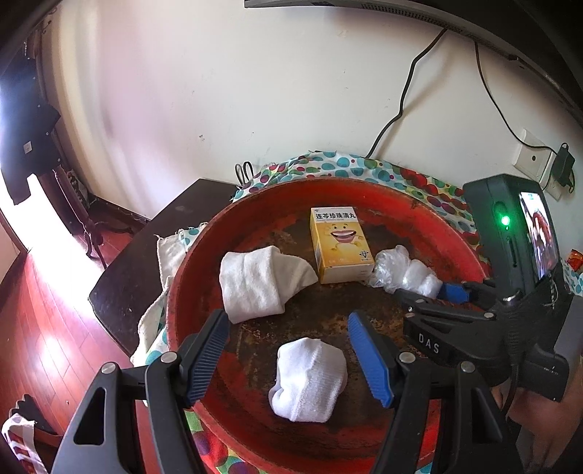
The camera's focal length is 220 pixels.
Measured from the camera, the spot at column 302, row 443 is 0.123 meters away.
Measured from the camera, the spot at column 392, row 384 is 0.061 meters away.
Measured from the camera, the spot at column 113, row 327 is 0.320 meters away.
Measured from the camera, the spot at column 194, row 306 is 0.188 meters away.
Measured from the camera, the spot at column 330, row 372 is 0.125 meters away.
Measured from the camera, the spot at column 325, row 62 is 0.292 meters away.
